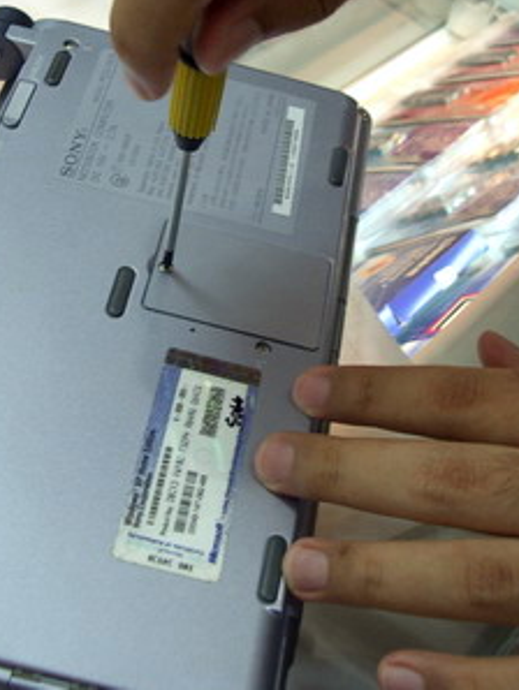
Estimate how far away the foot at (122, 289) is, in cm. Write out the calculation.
Edge pixels: (128, 266), (111, 318)
Actual size parallel to the image plane ≈ 1.9 cm
Size in pixels = √((128 - 111)² + (318 - 266)²) = 55 px
Focal length ≈ 1170 px
Depth = focal length · actual size / size in pixels = 1170 · 1.9 / 55 = 40.4 cm
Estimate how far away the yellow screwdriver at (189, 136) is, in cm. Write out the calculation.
Edge pixels: (202, 69), (160, 266)
Actual size parallel to the image plane ≈ 6.2 cm
Size in pixels = √((202 - 160)² + (266 - 69)²) = 201 px
Depth = focal length · actual size / size in pixels = 1170 · 6.2 / 201 = 36.1 cm
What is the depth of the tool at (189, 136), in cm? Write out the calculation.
Edge pixels: (202, 69), (160, 266)
Actual size parallel to the image plane ≈ 6.2 cm
Size in pixels = √((202 - 160)² + (266 - 69)²) = 201 px
Depth = focal length · actual size / size in pixels = 1170 · 6.2 / 201 = 36.1 cm
